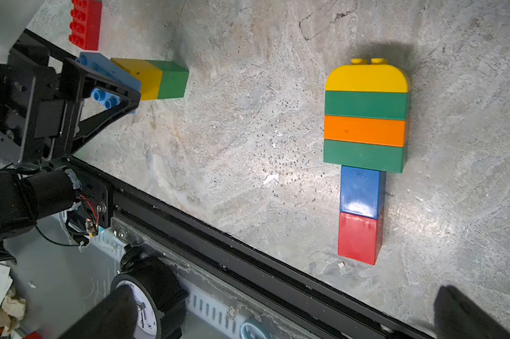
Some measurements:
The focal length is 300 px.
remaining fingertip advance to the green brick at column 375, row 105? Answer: 15.4 centimetres
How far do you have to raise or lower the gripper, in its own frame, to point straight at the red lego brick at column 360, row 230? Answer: down 9.1 centimetres
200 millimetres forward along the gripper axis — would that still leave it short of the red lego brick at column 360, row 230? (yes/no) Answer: no
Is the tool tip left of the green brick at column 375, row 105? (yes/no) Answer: yes
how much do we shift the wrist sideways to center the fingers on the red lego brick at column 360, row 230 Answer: right 6.5 centimetres
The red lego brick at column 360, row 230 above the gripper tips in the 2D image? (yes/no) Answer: yes
